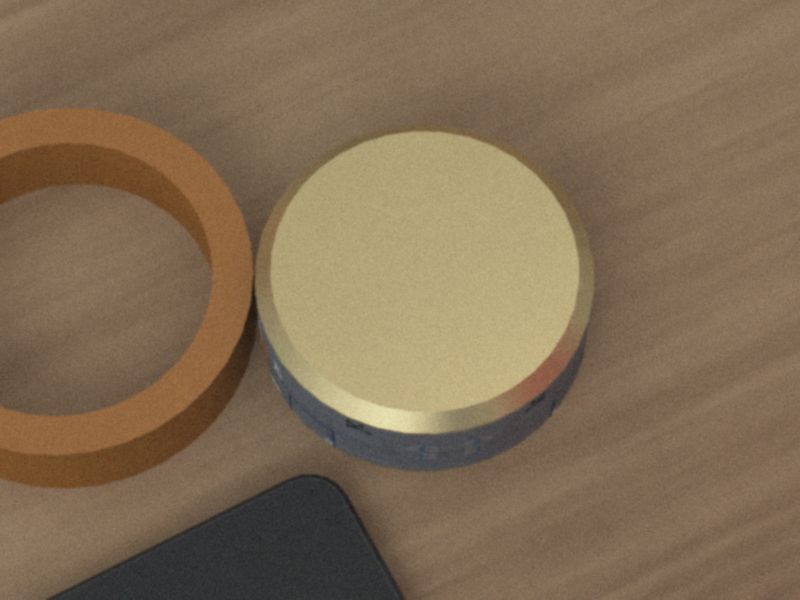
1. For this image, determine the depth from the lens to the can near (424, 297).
68.5 cm
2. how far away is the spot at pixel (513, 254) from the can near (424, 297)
2.5 cm
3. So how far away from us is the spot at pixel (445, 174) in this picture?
69.8 cm
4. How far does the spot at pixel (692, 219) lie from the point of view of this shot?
73.2 cm
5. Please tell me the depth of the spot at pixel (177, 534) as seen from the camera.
68.9 cm
